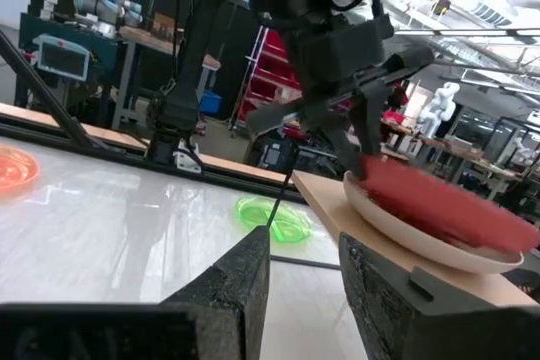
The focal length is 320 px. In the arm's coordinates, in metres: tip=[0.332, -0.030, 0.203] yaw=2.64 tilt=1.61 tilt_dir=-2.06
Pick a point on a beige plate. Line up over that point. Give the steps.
Beige plate: at (397, 232)
Going straight down, the gripper lands: below the picture
Error right in the picture ~ 0.124 m
Error up in the picture ~ 0.159 m
Picture right, in the arm's axes = (cos(yaw), sin(yaw)) = (cos(2.64), sin(2.64)) = (-0.877, 0.481)
Picture up, in the arm's axes = (-sin(yaw), cos(yaw)) = (-0.481, -0.877)
Move = error right * picture right + error up * picture up = 0.124 * (-0.877, 0.481) + 0.159 * (-0.481, -0.877) = (-0.185, -0.080) m
Goal = tip + move = (0.332, -0.030) + (-0.185, -0.080) = (0.147, -0.110) m
Distance to move = sqrt((-0.185)**2 + (-0.080)**2) = 0.202 m
Lined up before moving (within 0.02 m)? 0.202 >= 0.02, so no
